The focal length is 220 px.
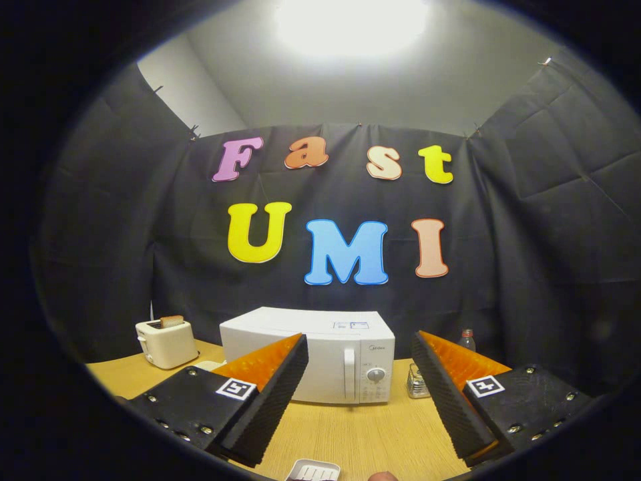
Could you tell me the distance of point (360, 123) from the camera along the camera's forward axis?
1116mm

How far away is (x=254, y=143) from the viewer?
1.129 m

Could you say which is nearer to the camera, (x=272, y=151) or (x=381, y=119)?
(x=272, y=151)

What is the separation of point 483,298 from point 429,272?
0.295 metres

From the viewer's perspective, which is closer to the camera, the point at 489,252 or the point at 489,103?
the point at 489,252

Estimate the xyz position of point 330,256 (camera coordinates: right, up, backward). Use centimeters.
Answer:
(3.9, -7.5, -91.1)

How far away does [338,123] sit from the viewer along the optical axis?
112.4 cm

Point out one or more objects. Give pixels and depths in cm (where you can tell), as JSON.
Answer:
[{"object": "white tray", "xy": [313, 471]}, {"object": "cream toaster", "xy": [165, 341]}, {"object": "small glass jar", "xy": [416, 383]}, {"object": "wooden worktop", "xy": [362, 433]}, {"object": "bottle", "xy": [467, 339], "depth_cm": 39.6}, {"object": "white microwave", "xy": [329, 355], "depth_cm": 38.3}]

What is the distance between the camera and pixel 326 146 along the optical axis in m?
1.079

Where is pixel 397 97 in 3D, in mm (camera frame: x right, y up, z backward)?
(703, 1749, -1728)

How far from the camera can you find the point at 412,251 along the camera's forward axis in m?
0.877

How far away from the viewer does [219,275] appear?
919 mm

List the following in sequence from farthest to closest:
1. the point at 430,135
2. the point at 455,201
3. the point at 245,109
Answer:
the point at 245,109, the point at 430,135, the point at 455,201

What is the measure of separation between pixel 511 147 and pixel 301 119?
2.266 metres

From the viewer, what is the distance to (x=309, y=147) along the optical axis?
1091 millimetres

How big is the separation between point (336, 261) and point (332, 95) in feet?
7.029

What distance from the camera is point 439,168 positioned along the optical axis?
0.977m

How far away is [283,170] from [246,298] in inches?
28.53
